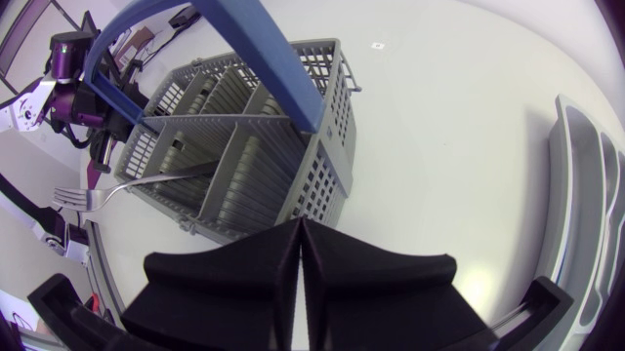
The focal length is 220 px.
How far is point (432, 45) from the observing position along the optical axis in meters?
0.260

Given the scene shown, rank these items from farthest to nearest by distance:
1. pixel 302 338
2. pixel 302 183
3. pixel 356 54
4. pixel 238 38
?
pixel 356 54
pixel 302 338
pixel 302 183
pixel 238 38

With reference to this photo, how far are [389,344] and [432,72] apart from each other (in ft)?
0.998

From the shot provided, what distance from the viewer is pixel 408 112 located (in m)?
0.228

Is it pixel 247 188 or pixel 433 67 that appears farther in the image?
pixel 433 67

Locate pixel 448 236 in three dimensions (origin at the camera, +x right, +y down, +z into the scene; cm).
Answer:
(13.1, 6.5, 16.2)

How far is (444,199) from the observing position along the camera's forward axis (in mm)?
178

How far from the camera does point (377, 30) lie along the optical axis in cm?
30.9

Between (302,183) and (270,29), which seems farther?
(302,183)

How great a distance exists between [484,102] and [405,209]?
17.4cm

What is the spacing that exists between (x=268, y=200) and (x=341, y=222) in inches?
3.20

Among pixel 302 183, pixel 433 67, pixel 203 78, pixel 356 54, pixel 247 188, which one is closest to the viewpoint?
pixel 302 183

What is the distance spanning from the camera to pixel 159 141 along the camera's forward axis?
0.178 metres

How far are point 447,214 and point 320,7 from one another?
0.469 metres

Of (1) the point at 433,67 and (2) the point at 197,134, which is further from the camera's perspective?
(1) the point at 433,67

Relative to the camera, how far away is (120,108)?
178 mm

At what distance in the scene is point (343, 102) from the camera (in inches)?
5.50

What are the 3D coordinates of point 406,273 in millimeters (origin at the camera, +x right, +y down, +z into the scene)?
(22, 24, 40)

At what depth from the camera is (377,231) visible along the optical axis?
0.189 m

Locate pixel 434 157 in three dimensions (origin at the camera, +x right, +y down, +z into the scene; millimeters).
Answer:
(132, -7, 198)

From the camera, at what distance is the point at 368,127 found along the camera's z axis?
0.781 feet

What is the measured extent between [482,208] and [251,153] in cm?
21.2
